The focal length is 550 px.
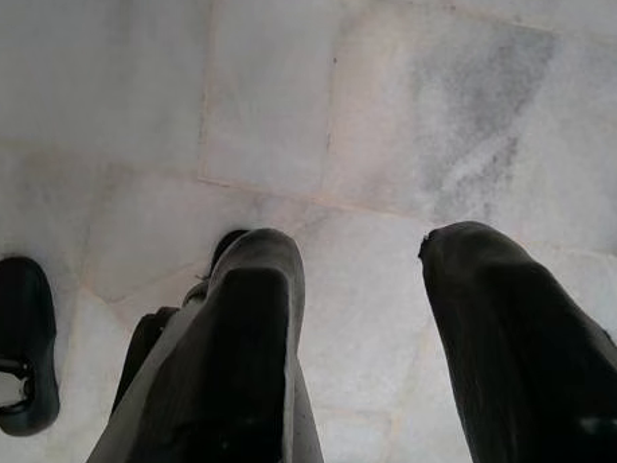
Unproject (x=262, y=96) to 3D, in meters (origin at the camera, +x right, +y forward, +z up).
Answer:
(-0.053, 0.618, 0.156)

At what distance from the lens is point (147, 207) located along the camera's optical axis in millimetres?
619

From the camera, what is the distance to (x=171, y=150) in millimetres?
616

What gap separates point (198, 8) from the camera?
1.981 feet

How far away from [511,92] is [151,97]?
16.65 inches

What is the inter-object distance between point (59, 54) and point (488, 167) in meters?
0.516

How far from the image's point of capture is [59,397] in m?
0.630

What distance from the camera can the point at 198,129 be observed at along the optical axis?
0.616 m

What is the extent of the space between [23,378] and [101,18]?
0.404 m

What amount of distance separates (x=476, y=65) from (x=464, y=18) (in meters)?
0.057

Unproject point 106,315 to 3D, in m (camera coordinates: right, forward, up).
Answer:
(-0.234, 0.626, -0.097)

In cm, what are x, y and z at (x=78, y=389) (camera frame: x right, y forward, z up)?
(-26.7, 63.1, -18.3)

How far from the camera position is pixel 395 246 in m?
0.644

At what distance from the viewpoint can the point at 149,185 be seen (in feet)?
2.026

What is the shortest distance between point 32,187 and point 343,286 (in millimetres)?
376

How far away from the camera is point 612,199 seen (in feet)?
2.173

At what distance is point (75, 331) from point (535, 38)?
64.0 cm

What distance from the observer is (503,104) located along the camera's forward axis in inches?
25.33
